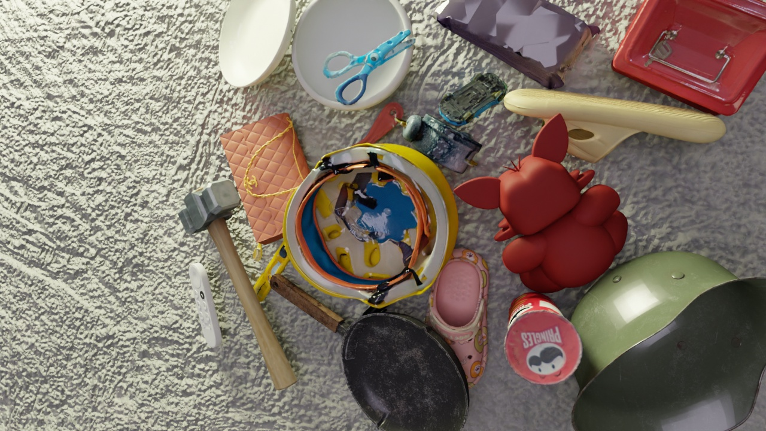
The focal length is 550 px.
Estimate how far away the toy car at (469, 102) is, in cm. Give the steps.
Edges: (443, 118), (502, 80)
Real size ≈ 9.5 cm
Size in the image = sqrt((502 - 443)^2 + (118 - 80)^2) = 70 px
Distance from the camera = focal length * real size / size in the image = 550 * 9.5 / 70 = 74.6 cm
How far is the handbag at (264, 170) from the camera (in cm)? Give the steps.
Edges: (241, 128), (281, 238)
Real size ≈ 17.5 cm
Size in the image = sqrt((281 - 241)^2 + (238 - 128)^2) = 117 px
Distance from the camera = focal length * real size / size in the image = 550 * 17.5 / 117 = 82.3 cm
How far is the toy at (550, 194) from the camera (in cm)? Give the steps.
Edges: (520, 159), (603, 273)
Real size ≈ 17.5 cm
Size in the image = sqrt((603 - 520)^2 + (273 - 159)^2) = 141 px
Distance from the camera = focal length * real size / size in the image = 550 * 17.5 / 141 = 68.3 cm
